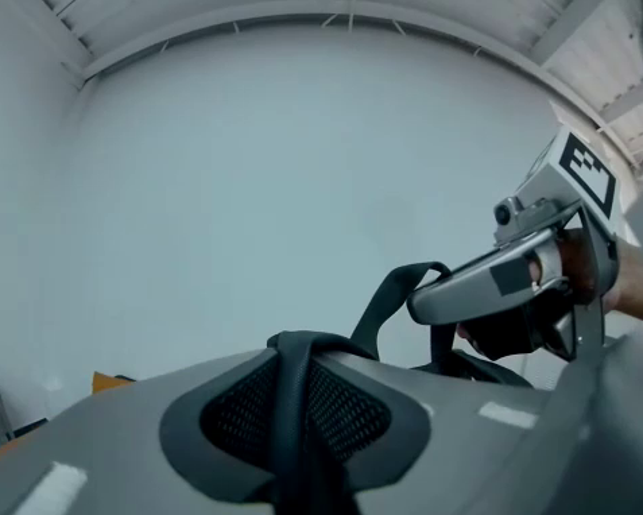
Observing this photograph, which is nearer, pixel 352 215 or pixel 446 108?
pixel 352 215

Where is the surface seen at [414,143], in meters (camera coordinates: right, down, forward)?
(0.441, -0.523, 0.843)

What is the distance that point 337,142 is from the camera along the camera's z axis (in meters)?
0.819

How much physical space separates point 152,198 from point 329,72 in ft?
3.653

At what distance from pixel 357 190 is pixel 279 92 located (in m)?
0.654

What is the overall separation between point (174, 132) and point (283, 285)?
0.954 metres

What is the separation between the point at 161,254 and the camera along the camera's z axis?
72.0 cm

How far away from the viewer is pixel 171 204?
2.440 ft

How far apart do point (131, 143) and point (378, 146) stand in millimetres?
1310

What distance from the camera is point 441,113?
2.876ft

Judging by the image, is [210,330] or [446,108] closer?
[210,330]

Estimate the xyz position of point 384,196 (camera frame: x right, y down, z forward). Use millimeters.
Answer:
(262, -249, 805)

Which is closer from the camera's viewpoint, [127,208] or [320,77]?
[127,208]

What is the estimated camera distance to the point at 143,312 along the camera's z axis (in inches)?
27.11

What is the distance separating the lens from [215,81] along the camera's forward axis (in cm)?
82.0

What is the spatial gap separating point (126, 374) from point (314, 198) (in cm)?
121.1

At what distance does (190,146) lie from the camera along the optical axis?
77.5cm

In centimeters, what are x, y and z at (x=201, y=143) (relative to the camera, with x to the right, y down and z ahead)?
(-55.3, -54.2, 78.0)

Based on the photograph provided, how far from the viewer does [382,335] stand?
74.3cm

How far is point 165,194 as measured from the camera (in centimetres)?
74.5

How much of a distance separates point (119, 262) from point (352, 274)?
107.0cm
